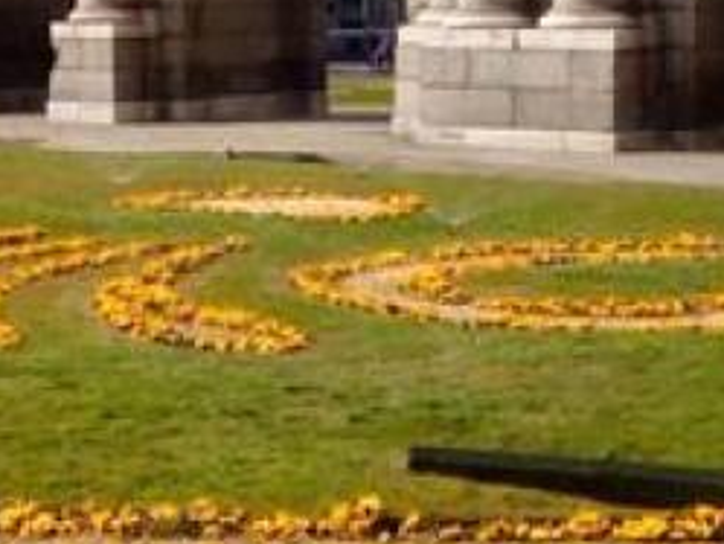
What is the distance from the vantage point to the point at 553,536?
7416mm

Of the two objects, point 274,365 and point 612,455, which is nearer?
point 612,455

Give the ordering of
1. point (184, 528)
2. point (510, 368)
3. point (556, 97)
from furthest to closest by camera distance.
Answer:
point (556, 97), point (510, 368), point (184, 528)

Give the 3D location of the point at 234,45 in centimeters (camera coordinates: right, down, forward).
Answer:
(-197, -348, 2968)

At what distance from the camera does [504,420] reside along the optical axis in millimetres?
9259

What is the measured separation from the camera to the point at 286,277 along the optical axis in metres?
13.5

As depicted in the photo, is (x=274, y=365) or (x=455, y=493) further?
(x=274, y=365)

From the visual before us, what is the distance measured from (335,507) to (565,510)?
886 mm

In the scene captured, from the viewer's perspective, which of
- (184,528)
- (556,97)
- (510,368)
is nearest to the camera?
(184,528)

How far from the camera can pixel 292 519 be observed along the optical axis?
7573 mm

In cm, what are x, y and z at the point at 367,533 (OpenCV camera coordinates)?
(1, 99, 751)

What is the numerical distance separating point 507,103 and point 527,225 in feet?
24.7

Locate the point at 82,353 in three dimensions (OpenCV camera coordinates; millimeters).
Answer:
(-1564, 457, 10840)

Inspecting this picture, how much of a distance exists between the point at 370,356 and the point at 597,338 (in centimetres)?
137

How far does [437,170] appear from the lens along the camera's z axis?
20573 mm

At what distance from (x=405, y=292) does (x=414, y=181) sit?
654 cm

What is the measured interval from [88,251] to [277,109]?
1580cm

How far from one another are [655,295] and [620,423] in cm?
370

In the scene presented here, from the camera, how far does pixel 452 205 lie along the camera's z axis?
17.6m

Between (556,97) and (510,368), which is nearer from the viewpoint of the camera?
(510,368)

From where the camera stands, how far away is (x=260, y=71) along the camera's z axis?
99.3 feet

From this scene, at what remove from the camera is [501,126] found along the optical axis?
77.3 ft

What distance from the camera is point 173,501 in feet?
25.7
